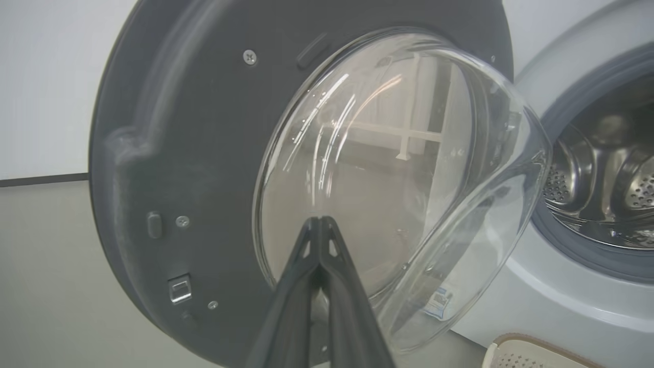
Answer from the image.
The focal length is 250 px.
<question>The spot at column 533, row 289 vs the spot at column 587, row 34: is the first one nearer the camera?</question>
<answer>No.</answer>
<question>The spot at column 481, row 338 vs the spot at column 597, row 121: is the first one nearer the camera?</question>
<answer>No.</answer>
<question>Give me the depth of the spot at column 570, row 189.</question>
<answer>Roughly 37.1 centimeters.</answer>
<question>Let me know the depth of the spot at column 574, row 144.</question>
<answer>Roughly 34.6 centimeters.</answer>
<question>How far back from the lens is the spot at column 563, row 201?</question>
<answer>Roughly 38.3 centimeters.</answer>
